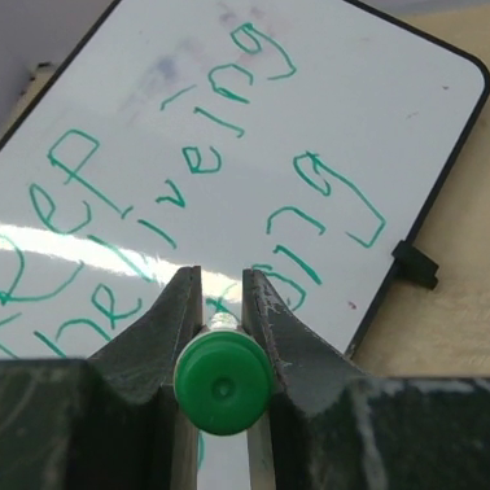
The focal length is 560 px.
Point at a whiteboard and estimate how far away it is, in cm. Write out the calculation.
Location: (235, 140)
Endpoints: (17, 123), (372, 313)
Span in the image = √((372 - 17)² + (313 - 123)²) = 403 px
Real span ≈ 29.5 cm
Depth = focal length × real span / span in the image = 560 × 29.5 / 403 = 41.0 cm
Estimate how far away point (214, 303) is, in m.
0.378
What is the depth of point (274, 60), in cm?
44.1
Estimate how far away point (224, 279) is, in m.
0.384
